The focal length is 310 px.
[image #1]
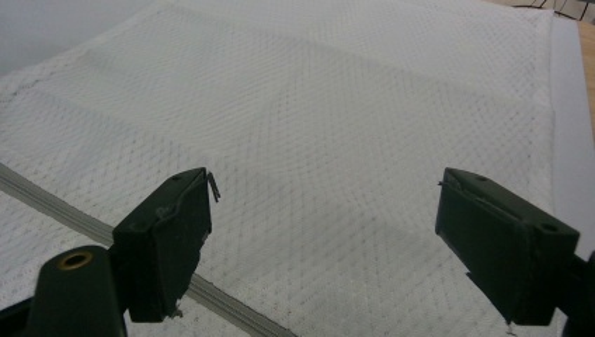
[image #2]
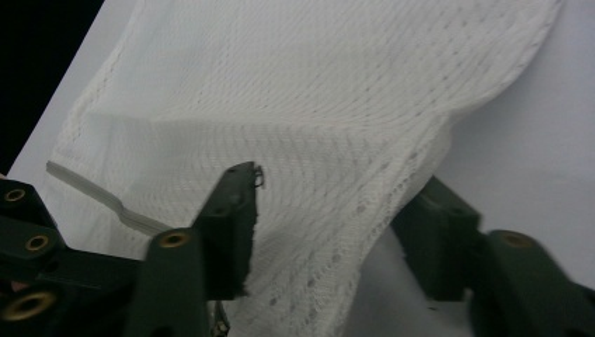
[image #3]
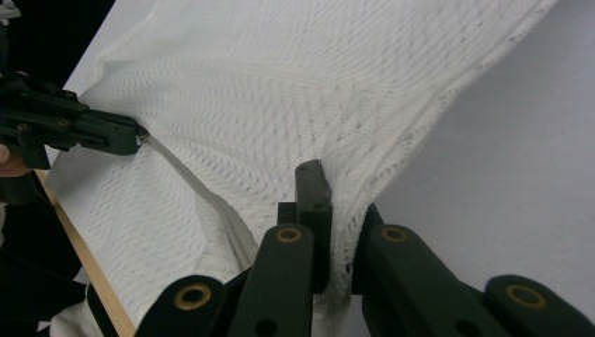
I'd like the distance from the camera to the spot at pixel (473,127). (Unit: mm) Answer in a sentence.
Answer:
The picture puts the spot at pixel (473,127) at a depth of 113 mm.
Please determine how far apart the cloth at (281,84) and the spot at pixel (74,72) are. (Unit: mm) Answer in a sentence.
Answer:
Going straight from the cloth at (281,84) to the spot at pixel (74,72) covers 391 mm.
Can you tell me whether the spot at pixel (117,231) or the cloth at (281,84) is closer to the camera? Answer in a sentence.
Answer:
In the depth comparison of the spot at pixel (117,231) and the cloth at (281,84), the closer one is the cloth at (281,84).
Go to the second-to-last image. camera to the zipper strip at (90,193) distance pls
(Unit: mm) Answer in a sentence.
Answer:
The distance between the lens and the zipper strip at (90,193) is 255 mm.
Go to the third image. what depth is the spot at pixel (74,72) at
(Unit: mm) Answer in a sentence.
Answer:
The distance between the lens and the spot at pixel (74,72) is 413 mm.
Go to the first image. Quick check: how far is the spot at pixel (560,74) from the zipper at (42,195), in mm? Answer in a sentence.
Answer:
As the crow flies, the spot at pixel (560,74) to the zipper at (42,195) is 415 mm.
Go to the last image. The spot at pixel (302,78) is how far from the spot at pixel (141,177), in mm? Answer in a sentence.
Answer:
The distance separating the spot at pixel (141,177) and the spot at pixel (302,78) is roughly 147 mm.
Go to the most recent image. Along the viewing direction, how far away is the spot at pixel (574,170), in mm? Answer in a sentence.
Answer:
Looking through the camera, the spot at pixel (574,170) is about 94 mm away.
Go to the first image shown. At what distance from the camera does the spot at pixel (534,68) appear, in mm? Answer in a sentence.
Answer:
The spot at pixel (534,68) lies at roughly 279 mm from the camera.
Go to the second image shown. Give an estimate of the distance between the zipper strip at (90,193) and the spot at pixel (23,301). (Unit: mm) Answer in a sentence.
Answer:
The real-world distance between the zipper strip at (90,193) and the spot at pixel (23,301) is approximately 235 mm.
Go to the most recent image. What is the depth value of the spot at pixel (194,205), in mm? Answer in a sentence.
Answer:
Along the camera's viewing axis, the spot at pixel (194,205) is 185 mm out.
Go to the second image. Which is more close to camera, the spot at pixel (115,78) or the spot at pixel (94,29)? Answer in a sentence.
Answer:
Of the spot at pixel (115,78) and the spot at pixel (94,29), nearest the camera position is the spot at pixel (115,78).
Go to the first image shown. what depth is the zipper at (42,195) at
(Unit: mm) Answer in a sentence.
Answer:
Along the camera's viewing axis, the zipper at (42,195) is 178 mm out.
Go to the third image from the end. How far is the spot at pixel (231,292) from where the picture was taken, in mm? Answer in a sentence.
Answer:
The spot at pixel (231,292) lies at roughly 149 mm from the camera.
